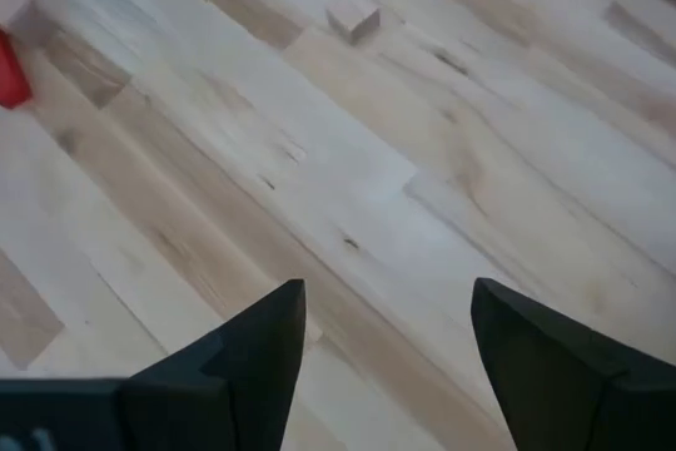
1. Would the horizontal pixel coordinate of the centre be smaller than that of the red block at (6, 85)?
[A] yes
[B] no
B
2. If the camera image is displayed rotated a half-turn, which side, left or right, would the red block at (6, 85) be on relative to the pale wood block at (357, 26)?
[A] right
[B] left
A
